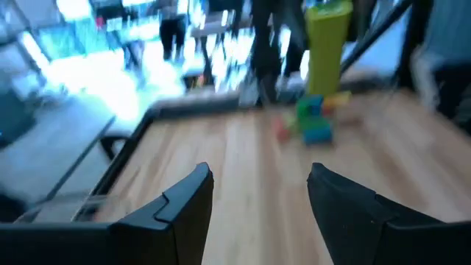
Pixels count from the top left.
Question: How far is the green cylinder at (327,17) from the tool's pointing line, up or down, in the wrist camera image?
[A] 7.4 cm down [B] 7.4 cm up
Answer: B

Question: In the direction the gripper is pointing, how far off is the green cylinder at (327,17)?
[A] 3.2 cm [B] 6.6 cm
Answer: B

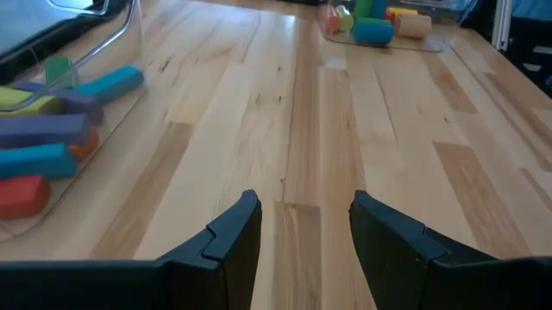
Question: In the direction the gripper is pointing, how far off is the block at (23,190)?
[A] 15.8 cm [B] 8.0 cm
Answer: B

